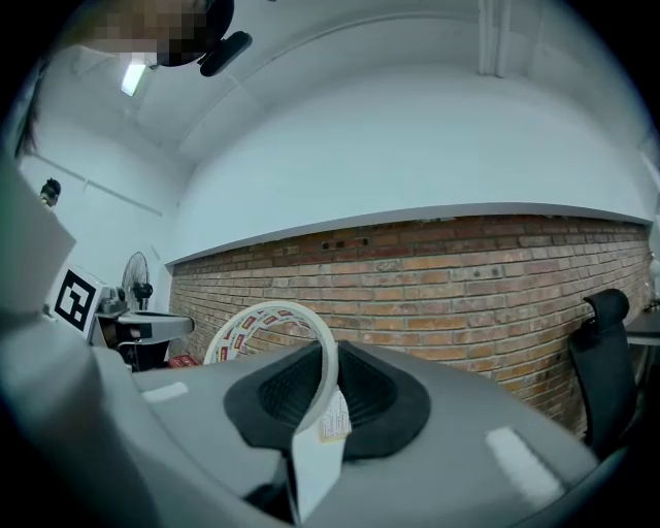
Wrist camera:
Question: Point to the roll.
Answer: <258, 318>

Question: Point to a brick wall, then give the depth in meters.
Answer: <465, 300>, 0.486 meters

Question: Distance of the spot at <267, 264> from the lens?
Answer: It's roughly 0.910 meters from the lens.

